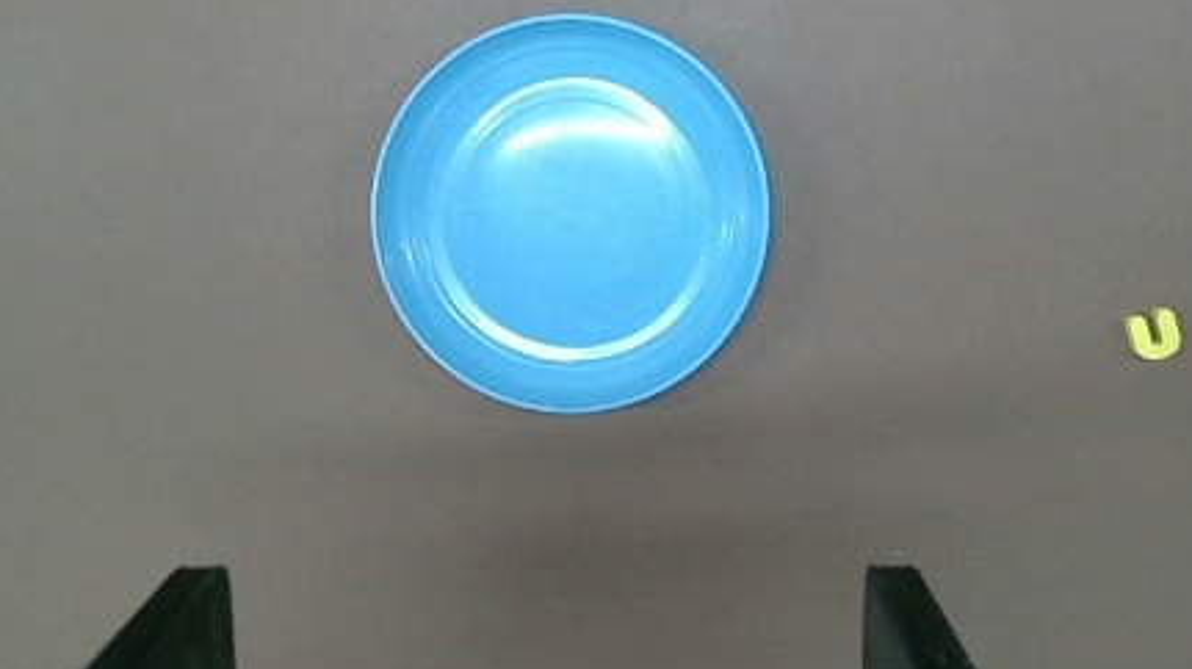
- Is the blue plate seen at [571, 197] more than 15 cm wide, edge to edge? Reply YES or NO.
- YES
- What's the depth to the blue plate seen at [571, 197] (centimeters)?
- 54.8 cm
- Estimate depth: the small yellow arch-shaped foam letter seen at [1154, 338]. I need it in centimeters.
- 54.3 cm
